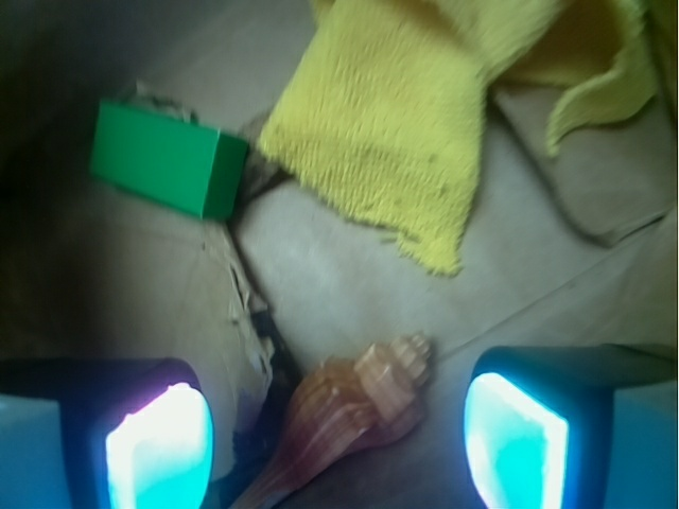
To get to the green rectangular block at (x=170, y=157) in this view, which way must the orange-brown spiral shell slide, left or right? Left
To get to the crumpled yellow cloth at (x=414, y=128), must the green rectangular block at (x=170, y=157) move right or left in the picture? Right
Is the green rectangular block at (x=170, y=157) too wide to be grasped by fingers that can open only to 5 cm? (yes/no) No
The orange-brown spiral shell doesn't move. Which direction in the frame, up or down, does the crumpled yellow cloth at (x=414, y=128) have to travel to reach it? Down
